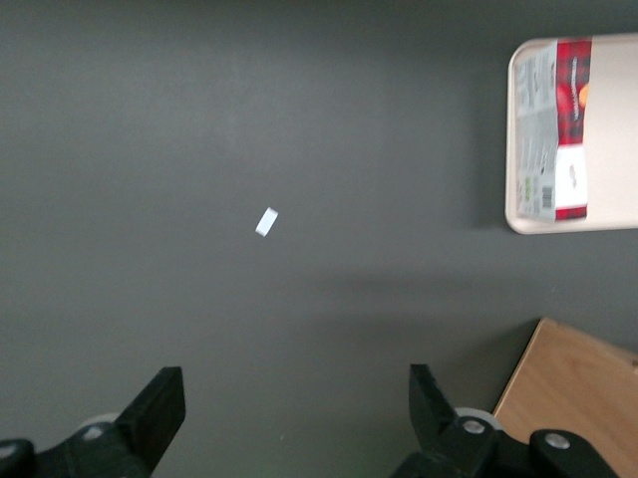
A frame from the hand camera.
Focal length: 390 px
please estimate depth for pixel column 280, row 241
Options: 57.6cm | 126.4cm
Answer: 57.6cm
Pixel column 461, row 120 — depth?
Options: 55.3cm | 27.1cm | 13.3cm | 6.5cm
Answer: 55.3cm
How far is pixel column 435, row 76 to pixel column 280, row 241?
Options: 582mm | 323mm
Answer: 323mm
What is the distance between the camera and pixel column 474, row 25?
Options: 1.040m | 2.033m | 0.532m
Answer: 0.532m
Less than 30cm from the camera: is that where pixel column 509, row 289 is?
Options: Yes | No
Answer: No
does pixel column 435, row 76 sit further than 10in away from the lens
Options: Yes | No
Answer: Yes
